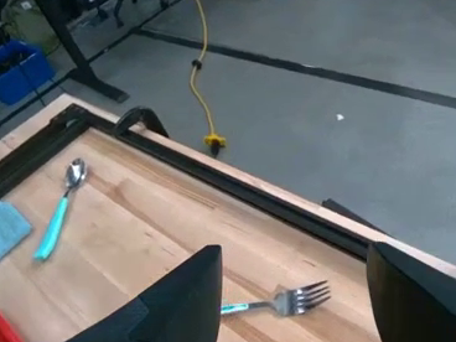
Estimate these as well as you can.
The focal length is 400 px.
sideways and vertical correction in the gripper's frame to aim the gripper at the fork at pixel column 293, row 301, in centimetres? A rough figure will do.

Right by 3 centimetres, down by 21 centimetres

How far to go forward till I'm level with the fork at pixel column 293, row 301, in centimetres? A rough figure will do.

Roughly 27 centimetres

